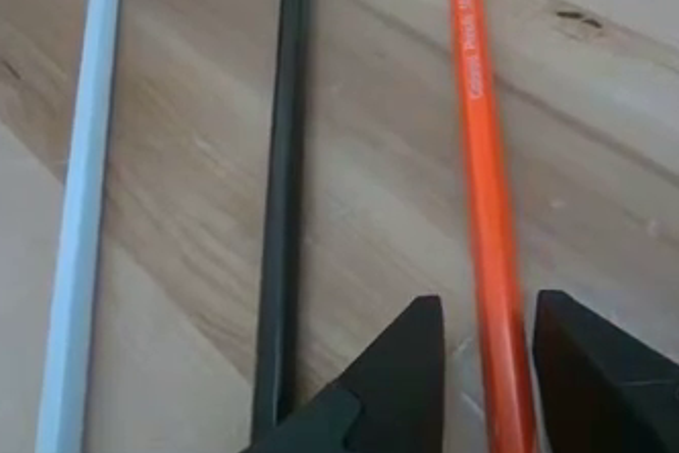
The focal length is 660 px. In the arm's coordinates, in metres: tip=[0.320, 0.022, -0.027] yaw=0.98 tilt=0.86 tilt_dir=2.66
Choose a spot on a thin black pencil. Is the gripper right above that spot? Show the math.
Thin black pencil: at (284, 139)
Where the gripper would land: (492, 319)
Error right in the image ≈ -0.043 m
Error up in the image ≈ 0.042 m
Image right, in the arm's axes = (cos(yaw), sin(yaw)) = (cos(0.98), sin(0.98)) = (0.557, 0.830)
Image up, in the arm's axes = (-sin(yaw), cos(yaw)) = (-0.830, 0.557)
Move = error right × image right + error up × image up = -0.043 × (0.557, 0.830) + 0.042 × (-0.830, 0.557) = (-0.059, -0.012) m
Goal = tip + move = (0.320, 0.022) + (-0.059, -0.012) = (0.261, 0.010) m
Distance to move = √((-0.059)² + (-0.012)²) = 0.060 m
Lined up (within 0.02 m)? 0.060 ≥ 0.02, so no
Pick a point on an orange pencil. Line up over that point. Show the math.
Orange pencil: at (476, 158)
Where the gripper would land: (492, 319)
Error right in the image ≈ -0.002 m
Error up in the image ≈ 0.032 m
Image right, in the arm's axes = (cos(yaw), sin(yaw)) = (cos(0.98), sin(0.98)) = (0.557, 0.830)
Image up, in the arm's axes = (-sin(yaw), cos(yaw)) = (-0.830, 0.557)
Move = error right × image right + error up × image up = -0.002 × (0.557, 0.830) + 0.032 × (-0.830, 0.557) = (-0.028, 0.016) m
Goal = tip + move = (0.320, 0.022) + (-0.028, 0.016) = (0.292, 0.038) m
Distance to move = √((-0.028)² + 0.016²) = 0.032 m
Lined up before the move (within 0.02 m)? 0.032 ≥ 0.02, so no
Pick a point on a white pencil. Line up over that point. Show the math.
White pencil: at (80, 221)
Where the gripper would land: (492, 319)
Error right in the image ≈ -0.084 m
Error up in the image ≈ 0.025 m
Image right, in the arm's axes = (cos(yaw), sin(yaw)) = (cos(0.98), sin(0.98)) = (0.557, 0.830)
Image up, in the arm's axes = (-sin(yaw), cos(yaw)) = (-0.830, 0.557)
Move = error right × image right + error up × image up = -0.084 × (0.557, 0.830) + 0.025 × (-0.830, 0.557) = (-0.068, -0.056) m
Goal = tip + move = (0.320, 0.022) + (-0.068, -0.056) = (0.252, -0.034) m
Distance to move = √((-0.068)² + (-0.056)²) = 0.088 m
Lined up before the move (within 0.02 m)? 0.088 ≥ 0.02, so no
